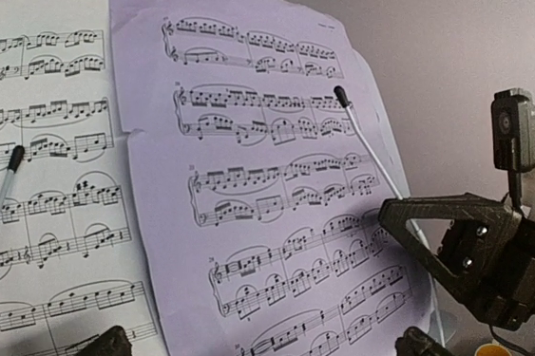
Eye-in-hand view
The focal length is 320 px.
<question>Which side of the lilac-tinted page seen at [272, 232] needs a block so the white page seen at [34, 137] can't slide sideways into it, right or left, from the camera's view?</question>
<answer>Left.</answer>
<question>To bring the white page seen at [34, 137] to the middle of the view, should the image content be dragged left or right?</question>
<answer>Right.</answer>
